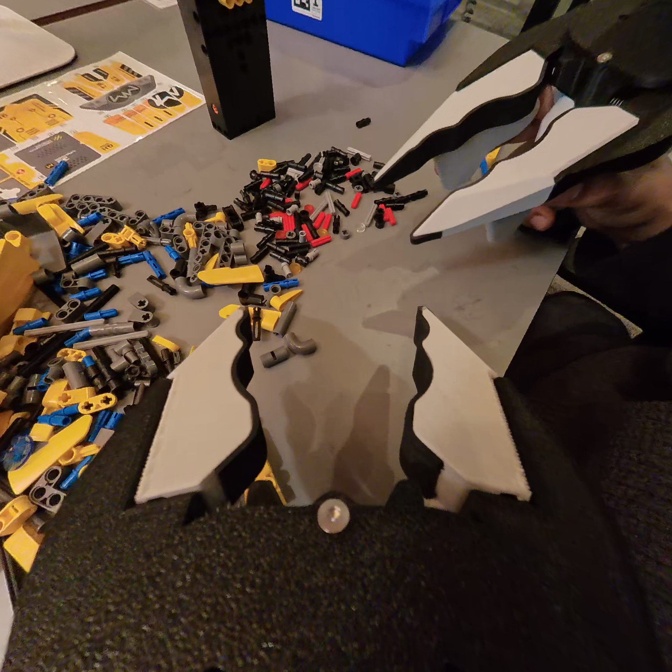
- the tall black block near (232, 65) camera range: 9 inches
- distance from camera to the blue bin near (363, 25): 13 inches
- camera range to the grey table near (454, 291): 8 inches
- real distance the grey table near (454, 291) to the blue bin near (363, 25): 14 inches
